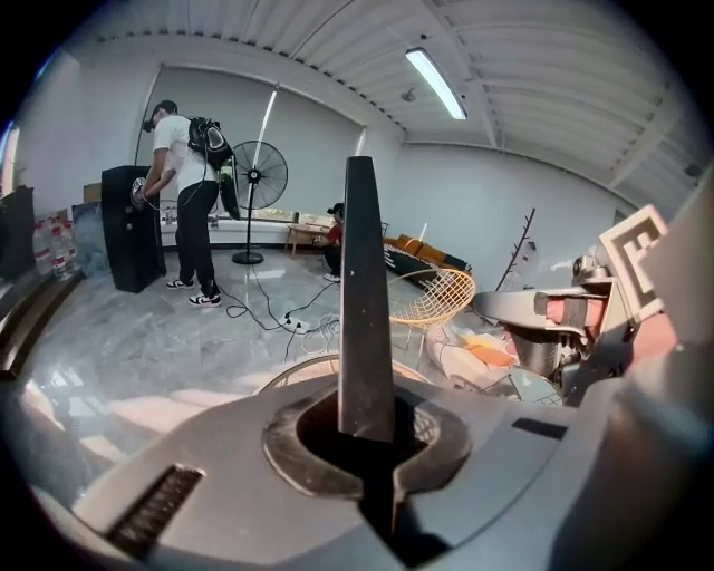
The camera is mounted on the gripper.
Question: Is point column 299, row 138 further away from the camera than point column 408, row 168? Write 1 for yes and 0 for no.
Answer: 0

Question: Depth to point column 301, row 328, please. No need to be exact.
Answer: Approximately 1.2 metres.

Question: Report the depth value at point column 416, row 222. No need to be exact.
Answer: Close to 3.2 metres.

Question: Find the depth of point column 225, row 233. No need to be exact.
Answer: It's about 2.0 metres away.

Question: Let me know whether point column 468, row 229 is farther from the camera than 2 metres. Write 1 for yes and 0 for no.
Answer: 1

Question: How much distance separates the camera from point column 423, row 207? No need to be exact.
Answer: I'd say 3.1 metres.

